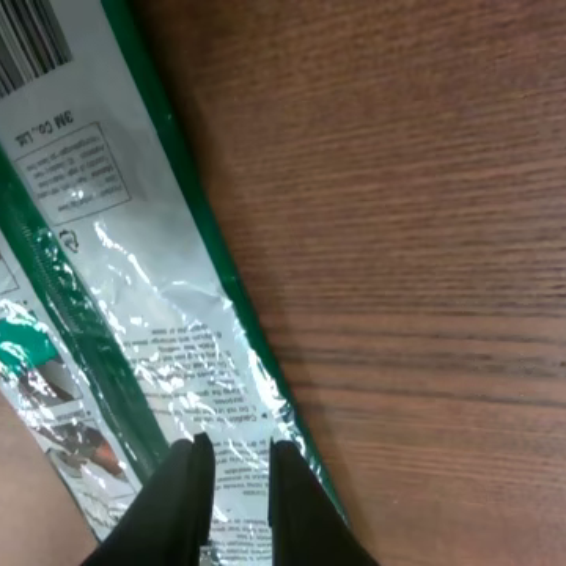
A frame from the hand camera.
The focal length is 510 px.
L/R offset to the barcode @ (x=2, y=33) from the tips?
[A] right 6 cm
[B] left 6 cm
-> [B] left 6 cm
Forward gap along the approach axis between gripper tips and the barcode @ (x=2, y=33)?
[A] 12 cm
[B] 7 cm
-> [B] 7 cm
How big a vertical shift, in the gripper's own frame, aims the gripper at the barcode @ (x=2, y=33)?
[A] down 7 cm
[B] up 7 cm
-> [B] up 7 cm
